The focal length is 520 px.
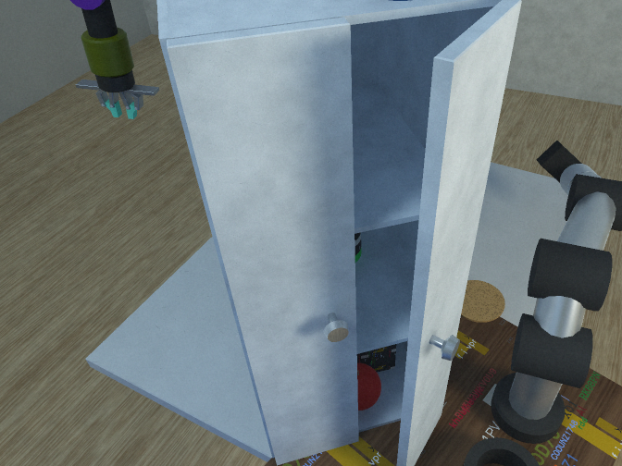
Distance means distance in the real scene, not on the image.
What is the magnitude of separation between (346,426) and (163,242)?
5.532 feet

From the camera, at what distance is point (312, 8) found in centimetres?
39.8

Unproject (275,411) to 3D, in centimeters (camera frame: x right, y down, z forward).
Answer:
(-4.6, 23.5, 68.8)

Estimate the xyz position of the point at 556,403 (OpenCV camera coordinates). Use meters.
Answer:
(0.383, 0.267, 0.785)

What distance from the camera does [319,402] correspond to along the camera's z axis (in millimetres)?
700

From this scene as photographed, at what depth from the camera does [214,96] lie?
0.387 meters

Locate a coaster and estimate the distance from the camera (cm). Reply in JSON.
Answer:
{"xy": [482, 301], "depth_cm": 98.3}

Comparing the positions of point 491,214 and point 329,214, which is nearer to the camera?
point 329,214

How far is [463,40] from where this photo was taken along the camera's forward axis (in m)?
0.341

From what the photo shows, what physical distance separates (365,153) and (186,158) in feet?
7.439

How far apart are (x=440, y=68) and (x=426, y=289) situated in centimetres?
20.8

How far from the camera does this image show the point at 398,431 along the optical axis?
0.812m

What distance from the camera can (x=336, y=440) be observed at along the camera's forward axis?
783 millimetres

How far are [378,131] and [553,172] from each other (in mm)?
492

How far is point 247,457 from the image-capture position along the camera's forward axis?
5.099ft

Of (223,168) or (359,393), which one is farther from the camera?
(359,393)

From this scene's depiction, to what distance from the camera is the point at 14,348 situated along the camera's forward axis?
192.6cm
